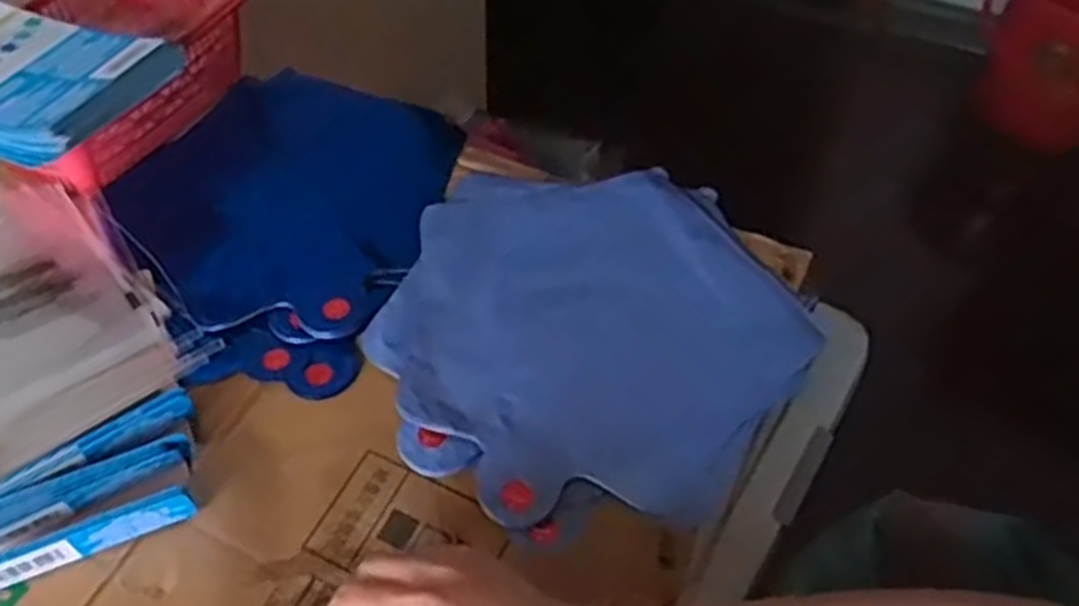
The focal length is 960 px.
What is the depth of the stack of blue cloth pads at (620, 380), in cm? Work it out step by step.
Edges: (359, 343), (823, 343)
Actual span ≈ 27.0 cm
Span in the image = 823 - 359 = 464 px
Depth = focal length * actual span / span in the image = 960 * 27.0 / 464 = 55.9 cm
